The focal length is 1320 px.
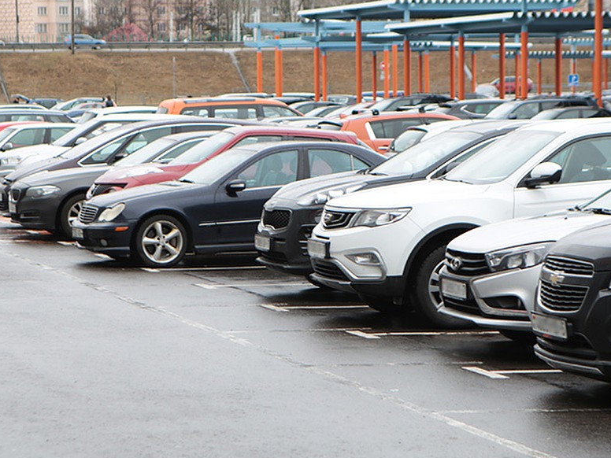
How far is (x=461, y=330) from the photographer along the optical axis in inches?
447

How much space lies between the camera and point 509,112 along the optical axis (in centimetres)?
3372

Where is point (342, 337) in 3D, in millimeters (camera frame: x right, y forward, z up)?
(302, 10868, -898)

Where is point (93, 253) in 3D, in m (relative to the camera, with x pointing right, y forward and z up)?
(-2.72, 16.92, -0.31)

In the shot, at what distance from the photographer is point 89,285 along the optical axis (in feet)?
46.7

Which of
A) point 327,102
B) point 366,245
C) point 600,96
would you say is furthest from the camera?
point 327,102

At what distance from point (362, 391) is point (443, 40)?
5985cm

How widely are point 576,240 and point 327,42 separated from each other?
202 feet

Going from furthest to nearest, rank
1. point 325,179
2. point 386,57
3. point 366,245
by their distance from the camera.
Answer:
point 386,57, point 325,179, point 366,245

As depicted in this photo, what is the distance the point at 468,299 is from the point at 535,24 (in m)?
38.0

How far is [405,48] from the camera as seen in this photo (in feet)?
176

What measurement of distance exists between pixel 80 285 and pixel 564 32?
41.1m

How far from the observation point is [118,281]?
48.0ft

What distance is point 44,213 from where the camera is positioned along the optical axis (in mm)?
19068

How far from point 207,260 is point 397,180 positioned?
446 cm

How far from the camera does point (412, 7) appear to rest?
46.7m

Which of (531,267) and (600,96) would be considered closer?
(531,267)

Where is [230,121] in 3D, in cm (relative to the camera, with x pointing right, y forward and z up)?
(-130, 2280, 186)

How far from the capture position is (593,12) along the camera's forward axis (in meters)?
48.0

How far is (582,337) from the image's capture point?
807cm

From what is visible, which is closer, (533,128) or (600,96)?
(533,128)

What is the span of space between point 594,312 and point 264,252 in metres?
6.05

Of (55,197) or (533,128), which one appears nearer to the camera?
(533,128)
